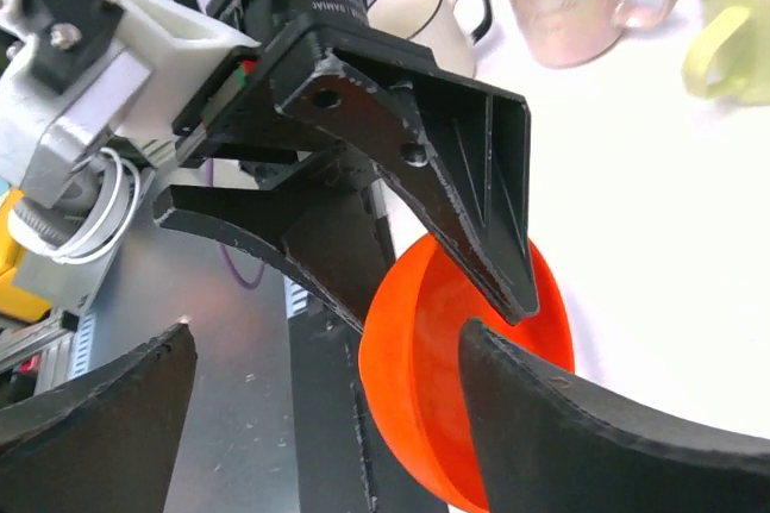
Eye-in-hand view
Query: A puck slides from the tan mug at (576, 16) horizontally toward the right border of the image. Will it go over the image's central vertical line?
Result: No
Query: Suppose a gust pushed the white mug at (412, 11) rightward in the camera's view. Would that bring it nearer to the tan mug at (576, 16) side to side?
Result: Yes
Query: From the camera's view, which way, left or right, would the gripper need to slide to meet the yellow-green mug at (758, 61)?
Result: Right
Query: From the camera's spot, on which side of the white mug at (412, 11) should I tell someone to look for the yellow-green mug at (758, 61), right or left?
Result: Right
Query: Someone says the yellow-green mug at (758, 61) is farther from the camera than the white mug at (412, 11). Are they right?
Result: No
